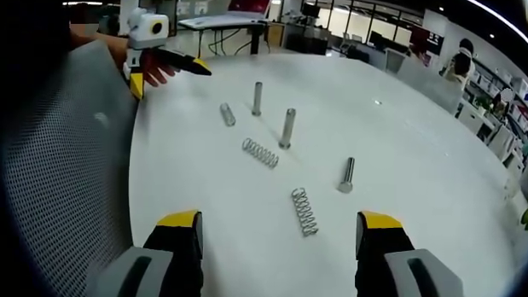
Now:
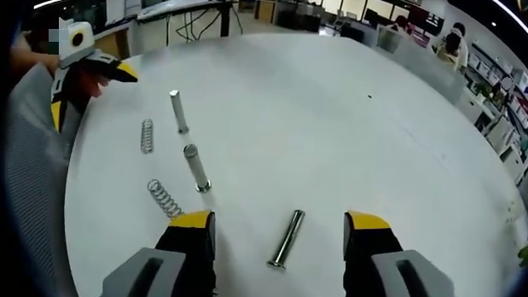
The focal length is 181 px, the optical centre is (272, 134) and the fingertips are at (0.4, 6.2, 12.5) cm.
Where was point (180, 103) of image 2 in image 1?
[260, 91]
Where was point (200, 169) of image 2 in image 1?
[291, 127]
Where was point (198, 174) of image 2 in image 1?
[288, 131]
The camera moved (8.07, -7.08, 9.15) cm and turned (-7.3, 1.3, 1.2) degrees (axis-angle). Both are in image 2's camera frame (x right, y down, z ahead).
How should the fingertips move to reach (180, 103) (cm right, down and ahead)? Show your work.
In image 1: (260, 91)
Lens distortion: too large to triangulate
Depth by eye ≈ 19.2 cm
Right of the camera ≈ -11.0 cm
Down from the camera ≈ -3.7 cm
From the fingertips = (right, down, depth) - fingertips = (-11.0, -3.7, 19.2) - (0.4, 6.2, 12.5) = (-11.4, -9.9, 6.7) cm
Between the fingers? no
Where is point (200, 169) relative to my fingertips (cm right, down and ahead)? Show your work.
In image 1: (291, 127)
Lens distortion: small
Corrected for the turn = (291, 127) rotated by (7.3, -1.3, -1.2) degrees = (287, 103)
Disparity in x = 287 - 200 = 87 px
Pixels from centre = 287 - 272 = 15 px
Depth = (focal length × move right - pixels from centre × move ahead) / disparity = (181 × 8.07 - 15 × 9.15) / 87 = (1460.67 - 137.25) / 87 = 1323.42 / 87 = 15.2 cm
Right of the camera ≈ -6.5 cm
Down from the camera ≈ 3.1 cm
From the fingertips = (right, down, depth) - fingertips = (-6.5, 3.1, 15.2) - (0.4, 6.2, 12.5) = (-6.9, -3.1, 2.7) cm
Between the fingers? no
